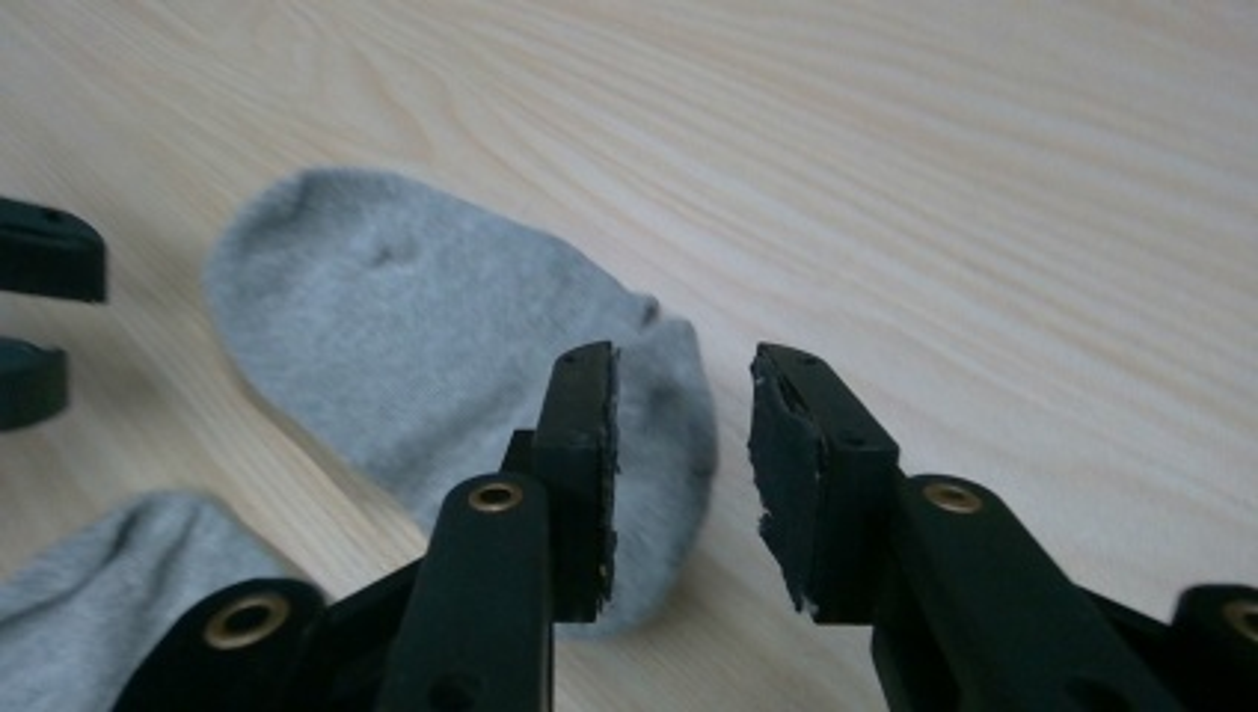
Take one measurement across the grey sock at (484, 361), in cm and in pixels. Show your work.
Real span ≈ 7.7 cm
Edges: (389, 488), (571, 246)
Span in the image = √((571 − 389)² + (488 − 246)²) = 303 px
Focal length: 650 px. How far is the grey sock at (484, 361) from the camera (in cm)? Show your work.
Depth = focal length × real span / span in the image = 650 × 7.7 / 303 = 16.5 cm
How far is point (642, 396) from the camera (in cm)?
14.1
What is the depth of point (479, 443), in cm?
15.6
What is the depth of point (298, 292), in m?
0.182
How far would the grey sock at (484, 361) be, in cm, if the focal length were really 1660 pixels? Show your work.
Depth = focal length × real span / span in the image = 1660 × 7.7 / 303 = 42.2 cm
